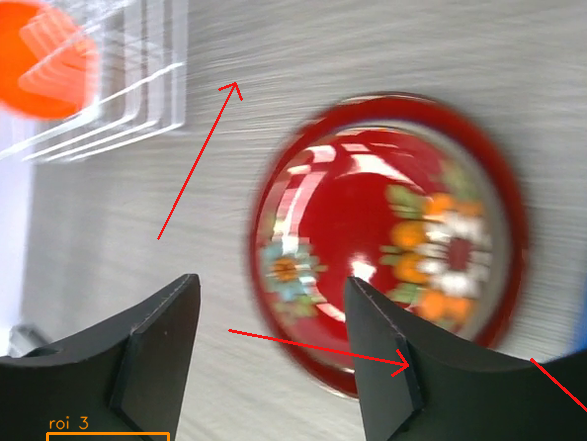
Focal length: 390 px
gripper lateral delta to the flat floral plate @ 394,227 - right by 8 cm
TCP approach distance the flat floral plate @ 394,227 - 8 cm
